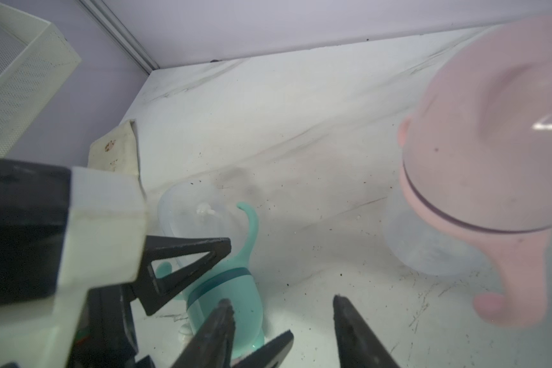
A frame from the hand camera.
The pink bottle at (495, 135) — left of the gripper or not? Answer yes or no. no
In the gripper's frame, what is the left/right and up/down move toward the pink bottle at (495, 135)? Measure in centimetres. right: 6.7 cm / up: 7.1 cm
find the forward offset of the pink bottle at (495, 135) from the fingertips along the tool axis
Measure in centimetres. 0.5 cm
